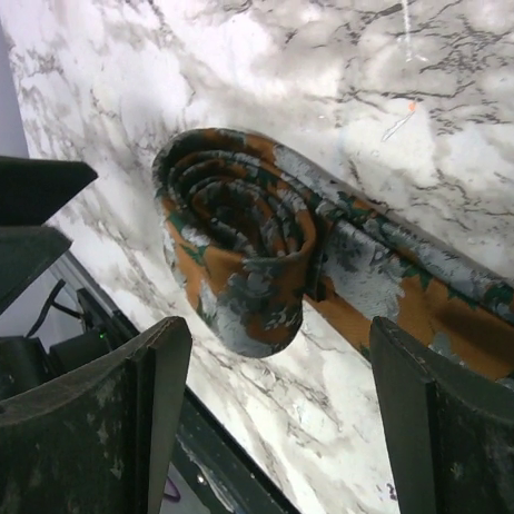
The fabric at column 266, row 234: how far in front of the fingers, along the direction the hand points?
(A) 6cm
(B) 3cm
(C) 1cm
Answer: A
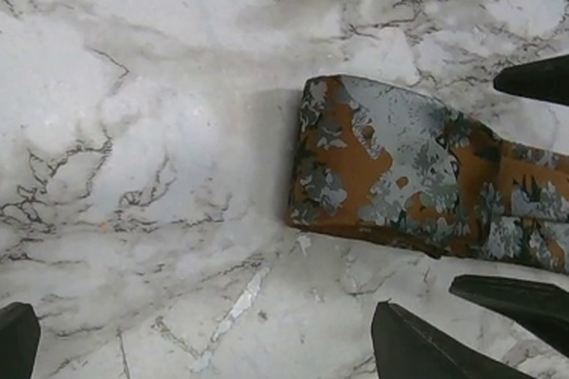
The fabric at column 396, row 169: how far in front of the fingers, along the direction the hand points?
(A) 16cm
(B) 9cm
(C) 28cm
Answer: B
